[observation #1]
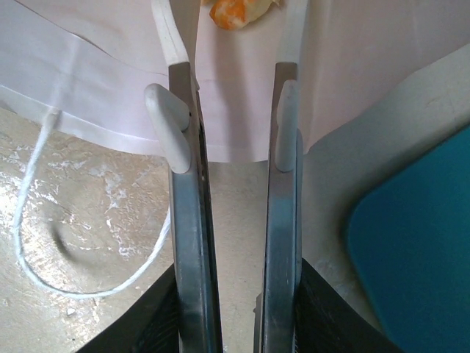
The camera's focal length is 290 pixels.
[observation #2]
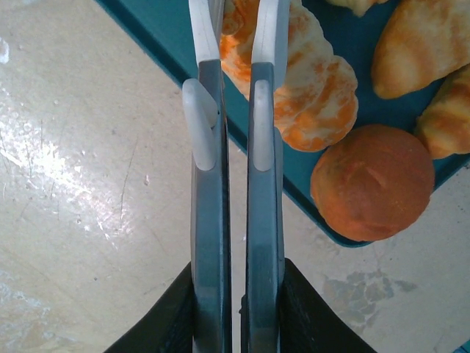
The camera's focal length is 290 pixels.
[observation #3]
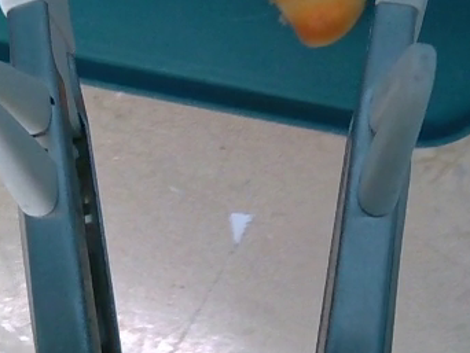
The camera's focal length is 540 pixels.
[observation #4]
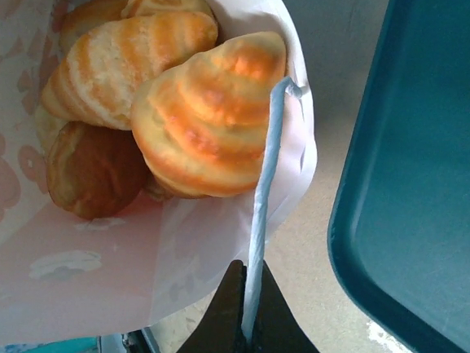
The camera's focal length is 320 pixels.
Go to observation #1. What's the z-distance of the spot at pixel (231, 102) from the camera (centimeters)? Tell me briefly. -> It's 21.0cm away.
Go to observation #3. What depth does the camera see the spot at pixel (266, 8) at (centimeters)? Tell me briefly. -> It's roughly 21.6cm from the lens.
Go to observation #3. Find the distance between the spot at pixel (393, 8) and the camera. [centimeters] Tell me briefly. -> 8.6cm or so.
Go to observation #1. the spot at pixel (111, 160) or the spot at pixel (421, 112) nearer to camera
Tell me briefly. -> The spot at pixel (111, 160), I think.
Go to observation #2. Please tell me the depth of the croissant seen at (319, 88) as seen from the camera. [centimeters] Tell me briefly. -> Looks like 15.1cm.
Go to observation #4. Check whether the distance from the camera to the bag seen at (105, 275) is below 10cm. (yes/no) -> no
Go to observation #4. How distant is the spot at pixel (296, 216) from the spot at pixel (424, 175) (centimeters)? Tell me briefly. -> The distance is about 9.2cm.
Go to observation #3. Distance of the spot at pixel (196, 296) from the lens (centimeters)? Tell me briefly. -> I'd estimate 24.0cm.
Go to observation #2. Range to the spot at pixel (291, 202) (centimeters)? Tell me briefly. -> 25.0cm or so.
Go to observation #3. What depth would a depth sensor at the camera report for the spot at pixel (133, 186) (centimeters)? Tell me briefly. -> About 23.5cm from the camera.
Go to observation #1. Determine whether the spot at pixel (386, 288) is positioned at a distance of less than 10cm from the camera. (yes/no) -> no
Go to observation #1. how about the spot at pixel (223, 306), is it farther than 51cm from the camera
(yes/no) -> no
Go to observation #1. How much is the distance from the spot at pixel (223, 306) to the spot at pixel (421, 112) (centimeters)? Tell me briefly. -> approx 23.0cm
